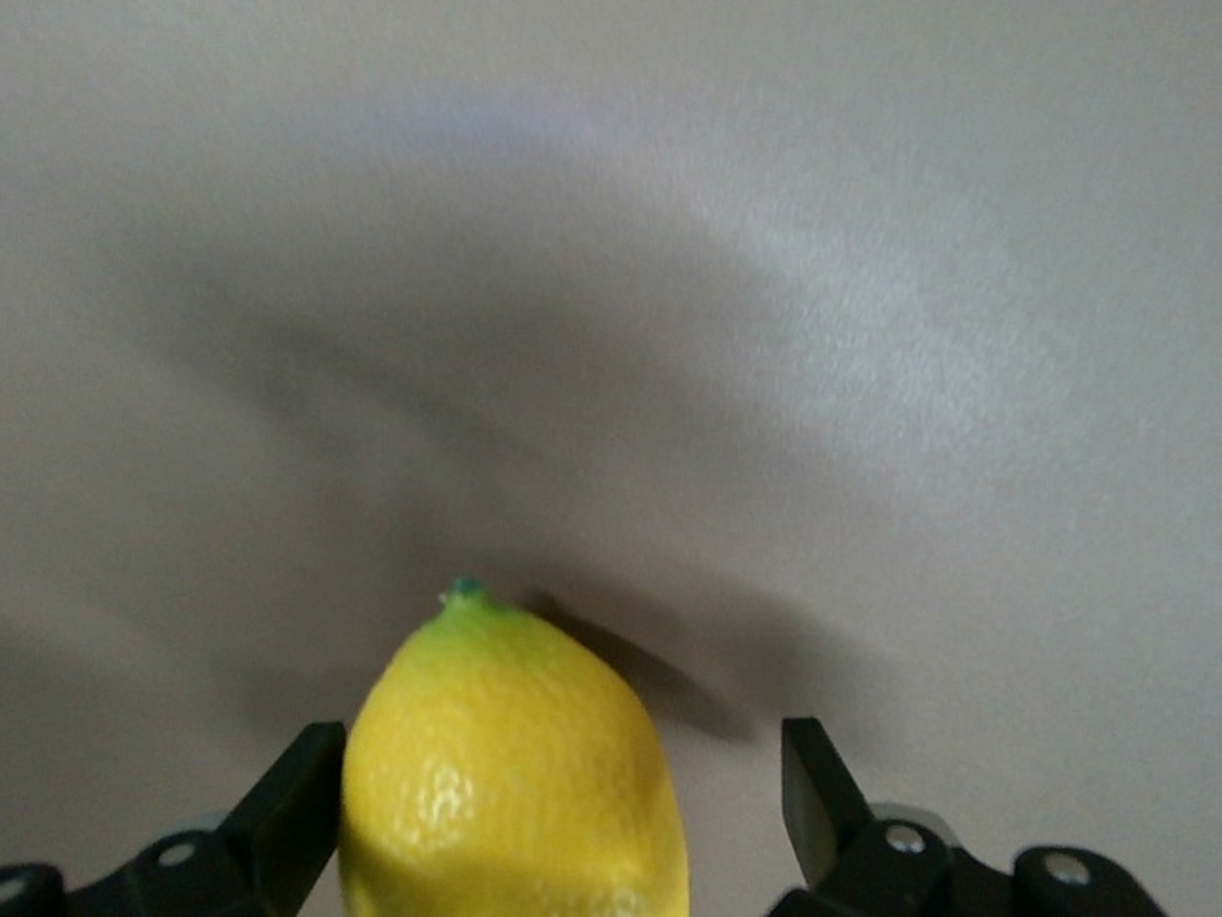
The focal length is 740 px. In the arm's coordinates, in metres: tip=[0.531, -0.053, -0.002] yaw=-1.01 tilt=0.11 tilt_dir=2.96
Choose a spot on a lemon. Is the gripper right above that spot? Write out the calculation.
Lemon: at (512, 784)
Where the gripper would land: (567, 729)
Gap right in the image ≈ -0.001 m
Gap up in the image ≈ 0.021 m (measured parallel to the ground, though from here the point appears below the landing spot)
Image right, in the arm's axes = (cos(yaw), sin(yaw)) = (cos(-1.01), sin(-1.01)) = (0.532, -0.847)
Image up, in the arm's axes = (-sin(yaw), cos(yaw)) = (0.847, 0.532)
Move = gap right · image right + gap up · image up = -0.001 · (0.532, -0.847) + 0.021 · (0.847, 0.532) = (0.017, 0.012) m
Target = tip + move = (0.531, -0.053) + (0.017, 0.012) = (0.548, -0.041) m
Length of the move = √(0.017² + 0.012²) = 0.021 m
Lined up (within 0.02 m)? 0.021 ≥ 0.02, so no
